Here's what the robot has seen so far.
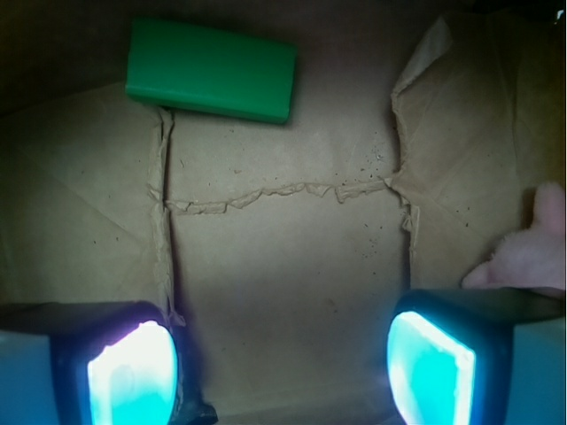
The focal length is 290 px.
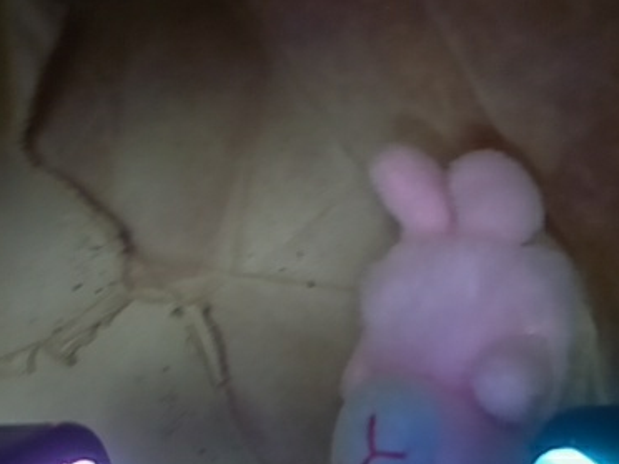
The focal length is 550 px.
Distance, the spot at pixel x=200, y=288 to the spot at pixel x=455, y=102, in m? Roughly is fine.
0.07 m

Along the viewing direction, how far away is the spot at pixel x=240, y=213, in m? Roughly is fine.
0.13 m

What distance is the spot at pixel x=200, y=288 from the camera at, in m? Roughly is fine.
0.13 m

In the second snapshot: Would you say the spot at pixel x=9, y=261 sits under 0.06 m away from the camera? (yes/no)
no

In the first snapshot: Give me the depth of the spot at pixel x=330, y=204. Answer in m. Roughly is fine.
0.13 m

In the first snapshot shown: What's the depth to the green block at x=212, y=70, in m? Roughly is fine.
0.12 m

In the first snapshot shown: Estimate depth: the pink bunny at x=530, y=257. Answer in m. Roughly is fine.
0.10 m

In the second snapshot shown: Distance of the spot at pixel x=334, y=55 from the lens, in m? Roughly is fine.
0.13 m

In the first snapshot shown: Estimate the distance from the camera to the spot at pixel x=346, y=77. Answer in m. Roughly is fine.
0.13 m

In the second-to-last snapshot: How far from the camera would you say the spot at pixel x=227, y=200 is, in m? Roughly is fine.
0.13 m

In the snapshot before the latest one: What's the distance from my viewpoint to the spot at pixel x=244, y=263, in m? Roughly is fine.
0.13 m

